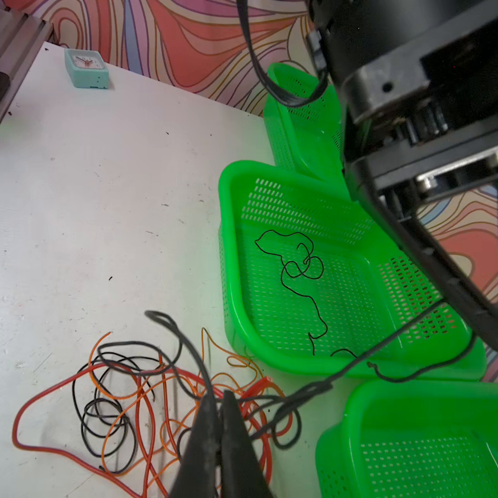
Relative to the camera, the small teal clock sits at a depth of 48.1 cm.
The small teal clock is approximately 6.8 cm in width.
